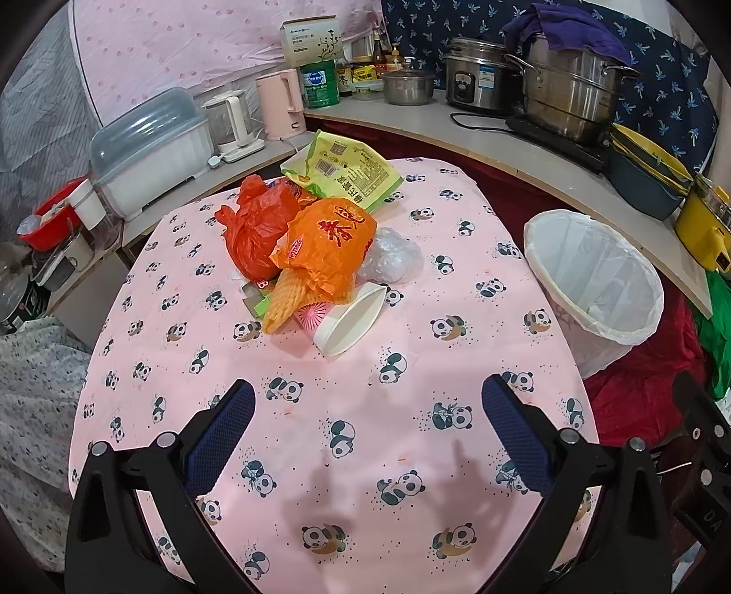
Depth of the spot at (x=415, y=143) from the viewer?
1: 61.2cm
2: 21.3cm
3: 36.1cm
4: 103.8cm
1
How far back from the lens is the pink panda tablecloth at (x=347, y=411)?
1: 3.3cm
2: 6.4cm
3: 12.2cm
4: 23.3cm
4
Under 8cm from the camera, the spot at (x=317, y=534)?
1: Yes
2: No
2
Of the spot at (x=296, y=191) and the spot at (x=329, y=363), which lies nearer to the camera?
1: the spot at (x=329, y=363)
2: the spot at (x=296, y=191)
1
